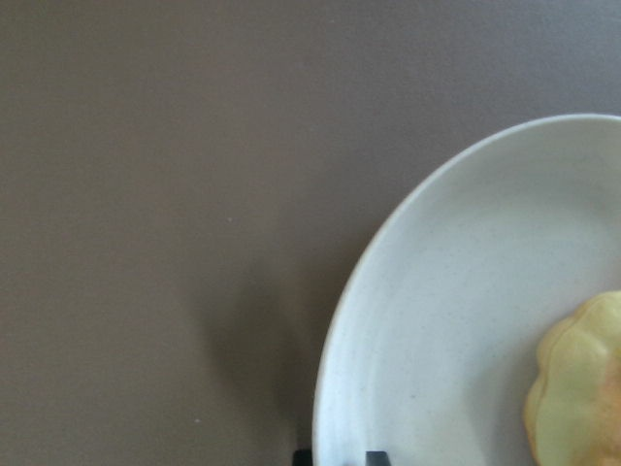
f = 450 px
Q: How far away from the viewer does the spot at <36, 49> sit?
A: Looks like 14.7 centimetres.
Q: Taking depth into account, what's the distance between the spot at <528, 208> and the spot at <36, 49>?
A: It comes to 18.1 centimetres.
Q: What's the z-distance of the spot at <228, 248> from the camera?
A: It's 15.5 centimetres away.
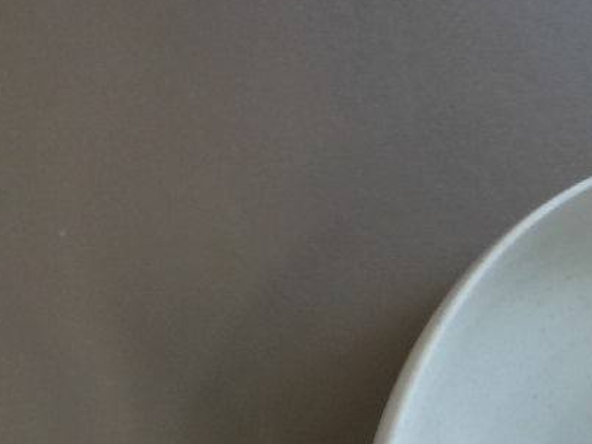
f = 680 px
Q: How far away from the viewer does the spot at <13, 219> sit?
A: Looks like 19.7 centimetres.
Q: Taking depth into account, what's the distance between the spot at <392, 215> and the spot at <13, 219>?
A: It comes to 12.2 centimetres.
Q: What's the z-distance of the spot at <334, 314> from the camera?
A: It's 22.7 centimetres away.
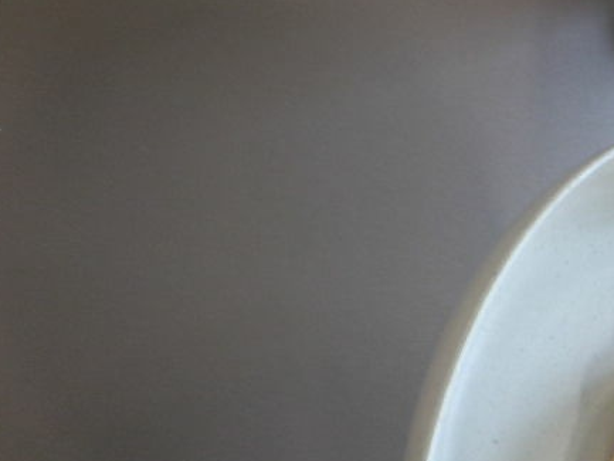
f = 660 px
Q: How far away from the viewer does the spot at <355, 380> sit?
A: Looks like 25.1 centimetres.
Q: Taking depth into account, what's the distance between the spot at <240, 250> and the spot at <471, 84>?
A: It comes to 13.3 centimetres.
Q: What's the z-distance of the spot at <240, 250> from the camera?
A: It's 23.8 centimetres away.
